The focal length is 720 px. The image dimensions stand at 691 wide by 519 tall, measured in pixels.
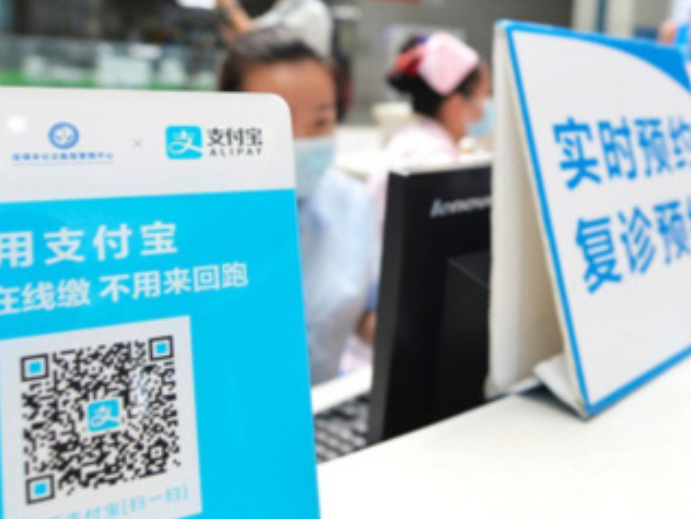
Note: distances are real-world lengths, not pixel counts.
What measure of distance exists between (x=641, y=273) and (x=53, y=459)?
0.57 metres

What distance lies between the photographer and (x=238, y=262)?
45 cm

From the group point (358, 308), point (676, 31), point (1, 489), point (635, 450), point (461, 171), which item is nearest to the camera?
point (1, 489)

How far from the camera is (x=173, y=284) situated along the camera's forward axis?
433 millimetres

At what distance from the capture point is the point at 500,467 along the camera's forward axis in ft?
1.97

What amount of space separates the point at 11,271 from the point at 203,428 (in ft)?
0.41

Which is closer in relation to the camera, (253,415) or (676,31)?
(253,415)

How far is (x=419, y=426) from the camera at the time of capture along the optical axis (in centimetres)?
77

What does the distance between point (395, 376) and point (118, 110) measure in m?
0.40

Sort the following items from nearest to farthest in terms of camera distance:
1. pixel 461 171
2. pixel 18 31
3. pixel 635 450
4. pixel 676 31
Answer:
pixel 635 450 < pixel 461 171 < pixel 676 31 < pixel 18 31

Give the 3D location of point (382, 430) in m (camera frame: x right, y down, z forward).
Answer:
(0.05, 0.16, 0.73)

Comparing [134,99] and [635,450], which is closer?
[134,99]

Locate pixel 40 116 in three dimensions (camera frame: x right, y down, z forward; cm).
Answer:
(-15, -8, 41)

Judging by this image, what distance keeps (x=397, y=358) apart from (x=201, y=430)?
32cm

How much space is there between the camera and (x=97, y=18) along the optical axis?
11.8 m

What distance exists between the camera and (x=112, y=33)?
461 inches

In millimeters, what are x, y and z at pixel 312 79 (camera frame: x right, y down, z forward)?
(-59, -410, 1633)

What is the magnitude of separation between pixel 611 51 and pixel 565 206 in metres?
0.24

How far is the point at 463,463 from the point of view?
610 mm

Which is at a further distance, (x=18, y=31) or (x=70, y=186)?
(x=18, y=31)

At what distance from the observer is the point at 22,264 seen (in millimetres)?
408

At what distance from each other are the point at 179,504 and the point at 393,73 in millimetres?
1804

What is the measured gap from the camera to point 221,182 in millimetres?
447
